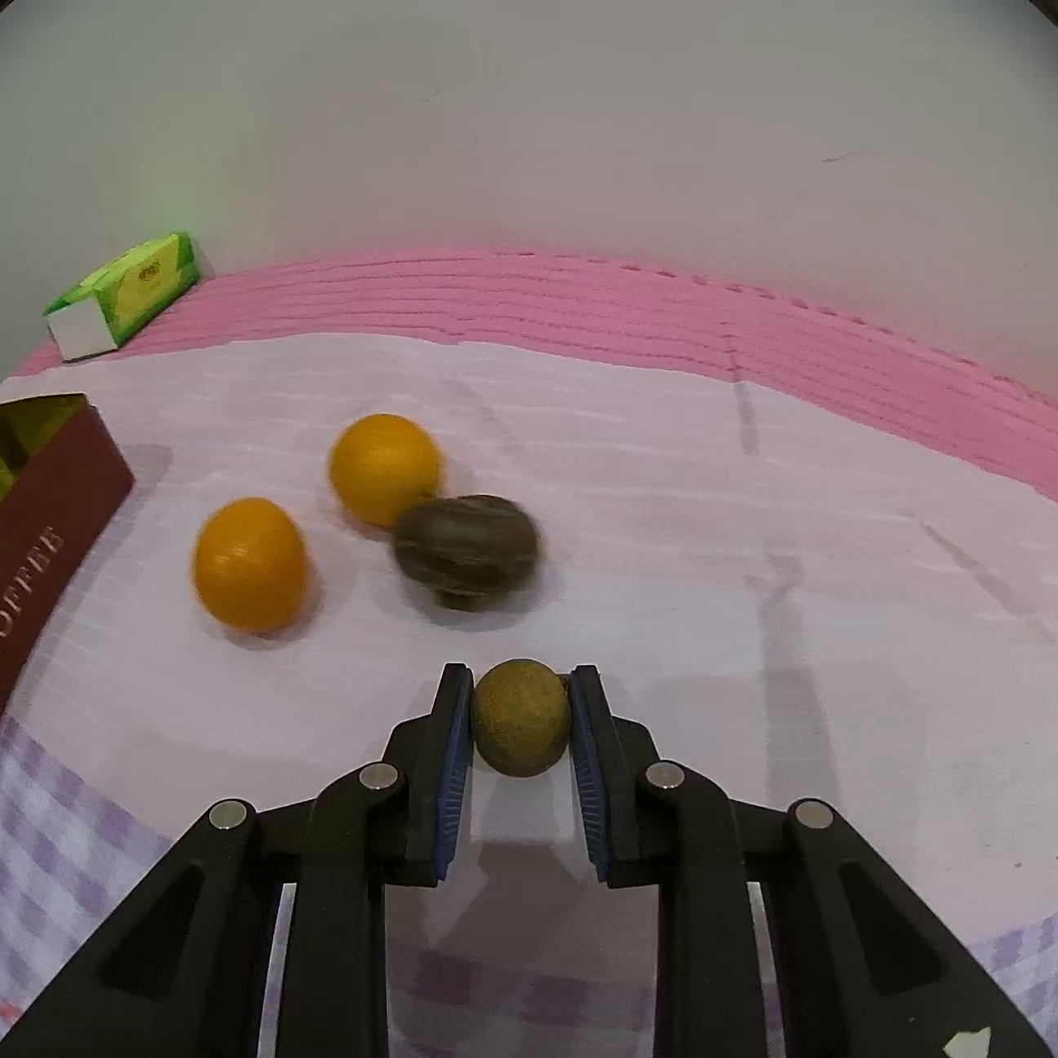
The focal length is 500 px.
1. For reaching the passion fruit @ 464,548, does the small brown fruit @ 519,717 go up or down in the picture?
up
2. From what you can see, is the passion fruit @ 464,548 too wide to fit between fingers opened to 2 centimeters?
yes
